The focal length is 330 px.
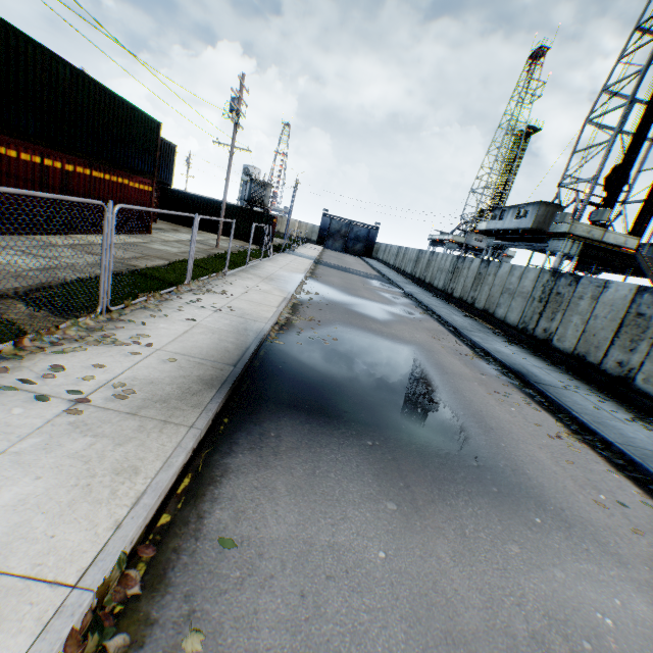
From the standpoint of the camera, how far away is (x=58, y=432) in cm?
338

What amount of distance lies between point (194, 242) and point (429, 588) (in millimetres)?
9503

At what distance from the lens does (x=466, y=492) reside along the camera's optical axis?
438cm

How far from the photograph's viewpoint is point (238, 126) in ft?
65.5

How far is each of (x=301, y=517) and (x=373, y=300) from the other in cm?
1509

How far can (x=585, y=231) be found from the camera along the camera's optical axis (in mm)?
20594

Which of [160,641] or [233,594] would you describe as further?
[233,594]

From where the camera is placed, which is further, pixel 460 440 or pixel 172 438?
pixel 460 440

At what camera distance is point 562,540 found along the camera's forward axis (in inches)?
156

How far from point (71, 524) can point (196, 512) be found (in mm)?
968

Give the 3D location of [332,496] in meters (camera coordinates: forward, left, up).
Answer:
(3.73, -0.06, -1.94)

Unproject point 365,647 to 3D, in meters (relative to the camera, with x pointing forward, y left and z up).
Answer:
(2.42, -0.29, -2.37)

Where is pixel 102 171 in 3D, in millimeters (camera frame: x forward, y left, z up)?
(14312, 9817, 6776)

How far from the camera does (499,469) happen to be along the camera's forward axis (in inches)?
200

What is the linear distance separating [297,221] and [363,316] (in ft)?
169

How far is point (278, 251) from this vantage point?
30484mm

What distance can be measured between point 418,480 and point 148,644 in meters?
3.29

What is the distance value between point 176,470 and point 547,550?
424cm

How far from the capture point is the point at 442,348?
37.6 ft

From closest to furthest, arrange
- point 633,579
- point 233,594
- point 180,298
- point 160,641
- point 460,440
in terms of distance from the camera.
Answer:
point 160,641, point 233,594, point 633,579, point 460,440, point 180,298

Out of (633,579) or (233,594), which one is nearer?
(233,594)

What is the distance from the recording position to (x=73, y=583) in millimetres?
2184

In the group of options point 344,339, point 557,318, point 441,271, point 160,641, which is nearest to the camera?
point 160,641
